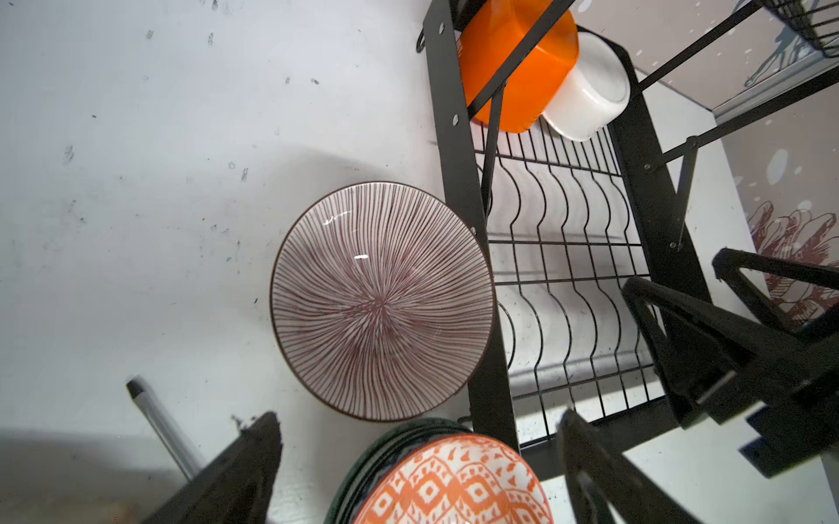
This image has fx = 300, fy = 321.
the depth move for the white bowl @ <592, 95> to reach the mauve striped bowl @ <383, 293>, relative to the camera, is closer
The orange-patterned bowl @ <464, 479> reaches the mauve striped bowl @ <383, 293> after moving, by the camera's directions, 4.6 cm left, 8.0 cm up and 4.9 cm forward.
the location of the dish rack @ <581, 239> relative to the orange-patterned bowl @ <464, 479>, in camera left/right, up/down, forward/back: 16.7 cm right, 12.1 cm up and 19.8 cm forward
Taking the orange-patterned bowl @ <464, 479> as reference, the white bowl @ <592, 95> appears on the right side in the photo.
Along the image's vertical axis, the mauve striped bowl @ <383, 293> is displaced from the white bowl @ <592, 95> in this direction: down.
